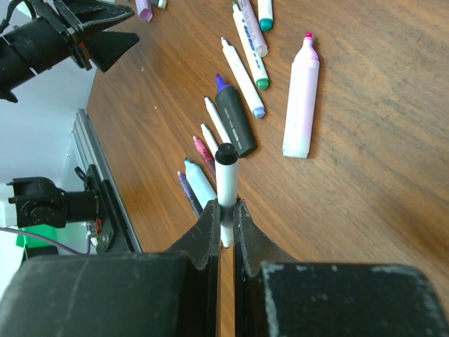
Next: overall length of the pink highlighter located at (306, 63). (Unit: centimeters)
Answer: 10.2 centimeters.
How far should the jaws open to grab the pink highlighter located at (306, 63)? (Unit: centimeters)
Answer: 2.2 centimeters.
